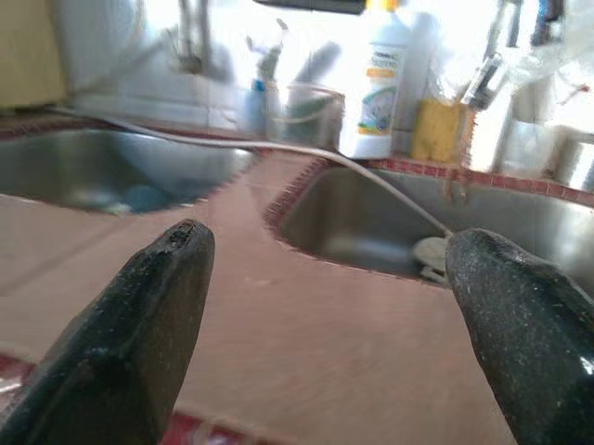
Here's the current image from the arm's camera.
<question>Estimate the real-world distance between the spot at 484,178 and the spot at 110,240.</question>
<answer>Just about 19.6 inches.</answer>
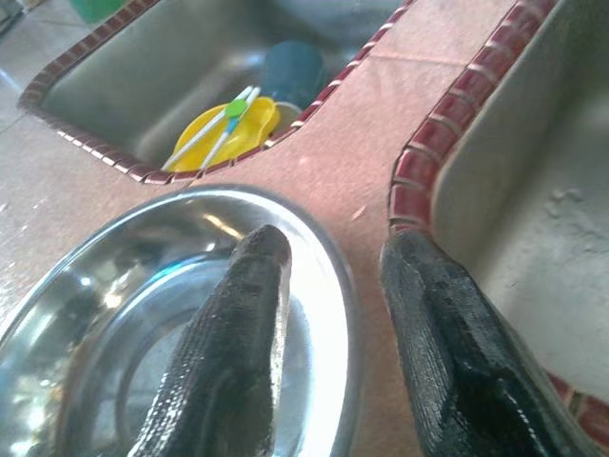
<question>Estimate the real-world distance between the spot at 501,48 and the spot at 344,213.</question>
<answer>Just about 4.8 inches.</answer>
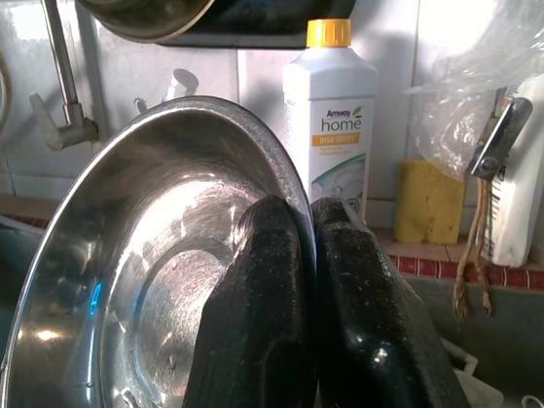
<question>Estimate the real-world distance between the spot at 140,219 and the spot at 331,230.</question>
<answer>Just about 5.1 inches.</answer>
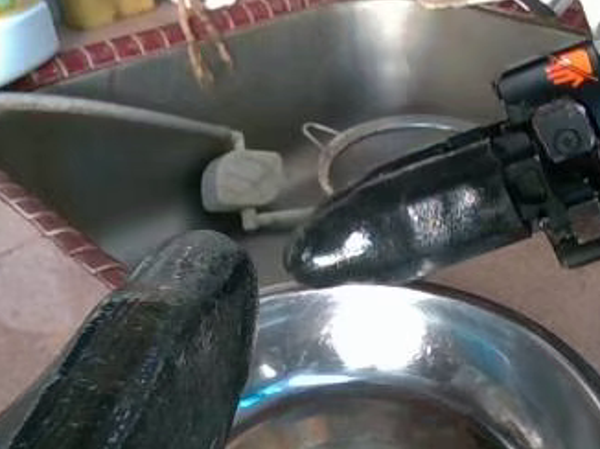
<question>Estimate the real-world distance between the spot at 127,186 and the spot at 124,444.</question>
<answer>Just about 20.0 inches.</answer>
